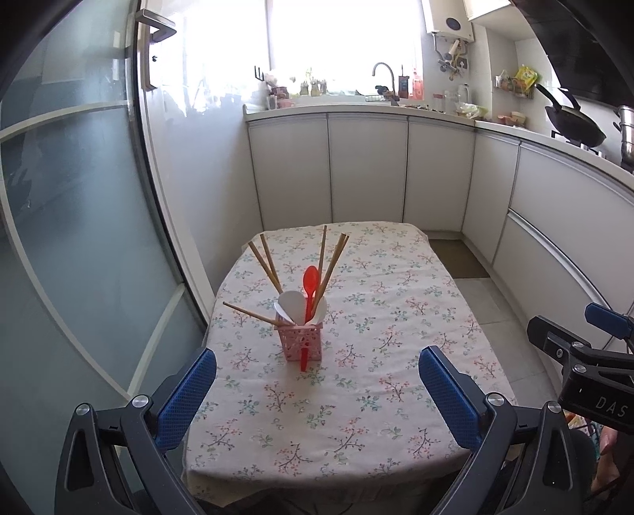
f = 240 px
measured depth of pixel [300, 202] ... 1267 millimetres
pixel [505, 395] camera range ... 315 millimetres
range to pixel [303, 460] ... 287 millimetres
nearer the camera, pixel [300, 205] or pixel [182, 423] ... Pixel [182, 423]
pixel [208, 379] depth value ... 95 millimetres
